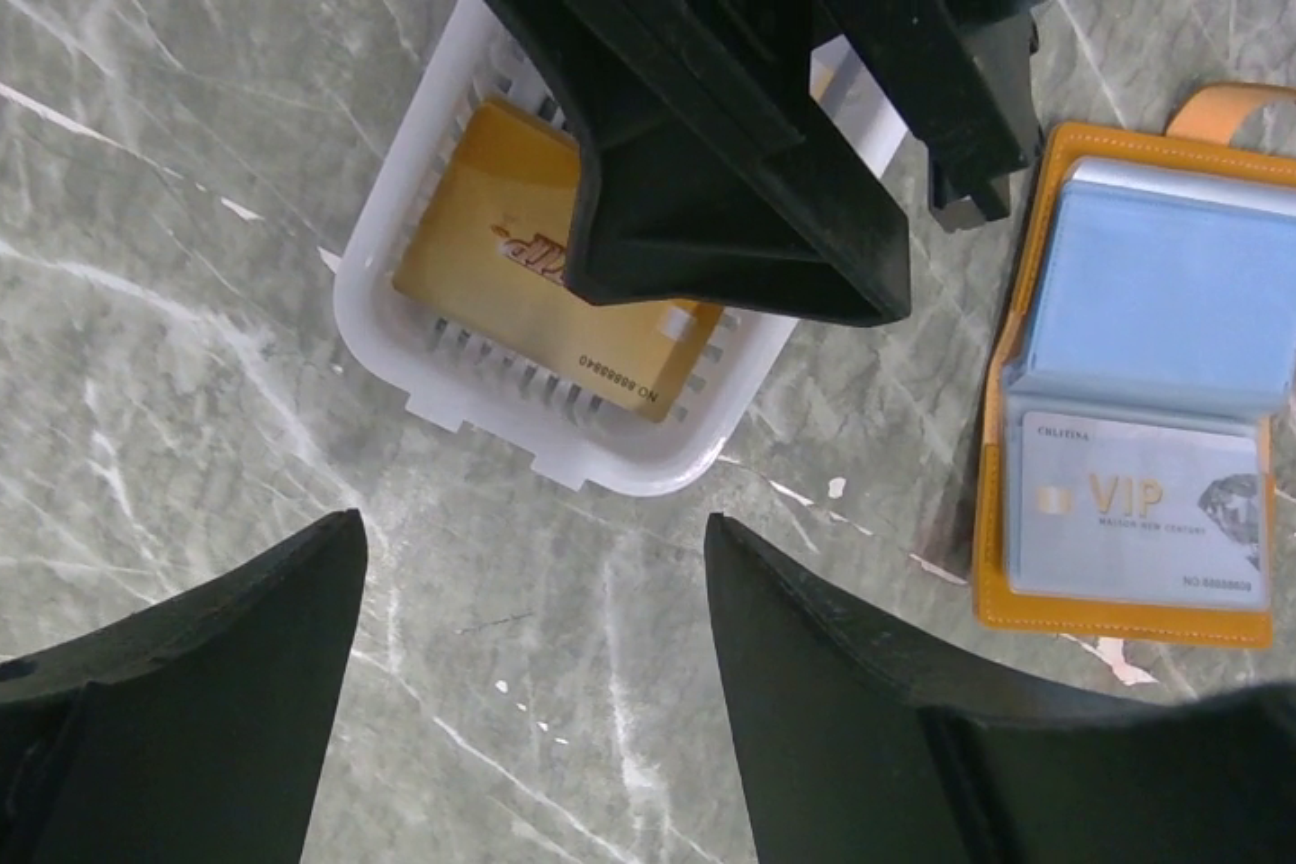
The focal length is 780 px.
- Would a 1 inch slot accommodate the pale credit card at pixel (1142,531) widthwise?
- Nope
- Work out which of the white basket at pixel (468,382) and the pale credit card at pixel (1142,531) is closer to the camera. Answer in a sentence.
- From the camera's viewpoint, the closer of the white basket at pixel (468,382) and the pale credit card at pixel (1142,531) is the white basket.
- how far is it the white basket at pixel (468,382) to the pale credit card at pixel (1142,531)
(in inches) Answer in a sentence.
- As the crow flies, the white basket at pixel (468,382) to the pale credit card at pixel (1142,531) is 8.6 inches.
